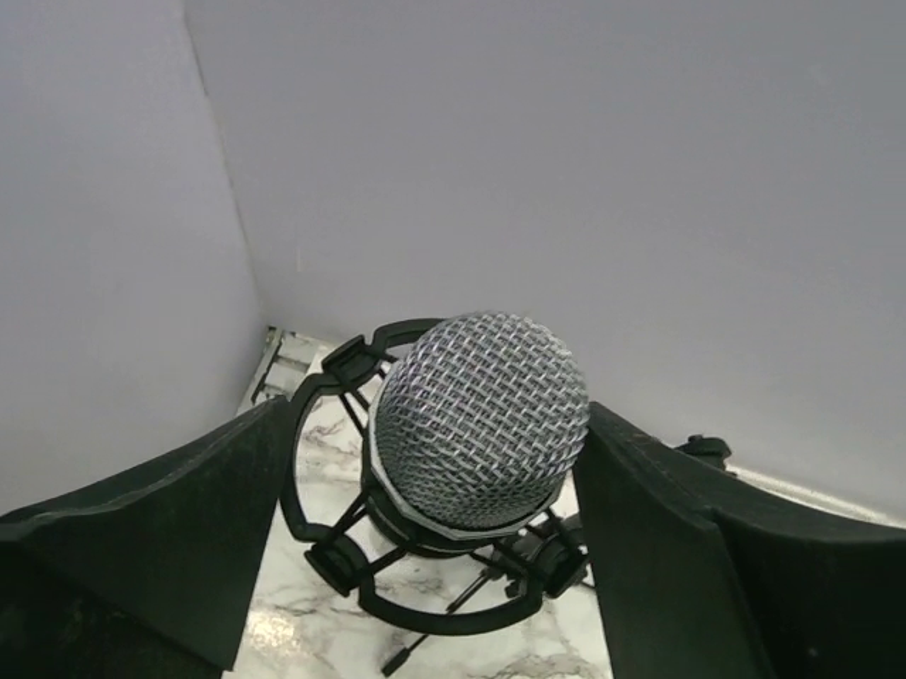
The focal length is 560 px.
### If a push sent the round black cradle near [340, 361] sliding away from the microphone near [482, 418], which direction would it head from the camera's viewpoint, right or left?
left

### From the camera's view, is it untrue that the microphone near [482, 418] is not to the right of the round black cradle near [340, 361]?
yes

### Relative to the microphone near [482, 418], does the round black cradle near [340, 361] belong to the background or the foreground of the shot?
the background

